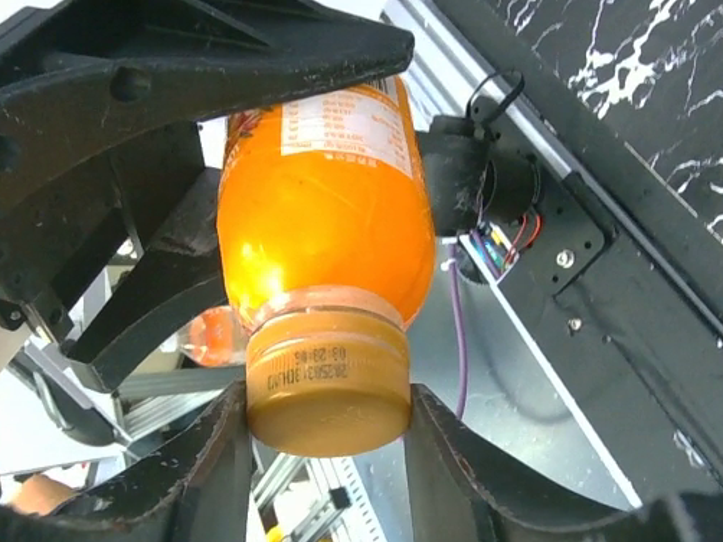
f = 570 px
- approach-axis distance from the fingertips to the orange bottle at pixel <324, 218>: 2.3 cm
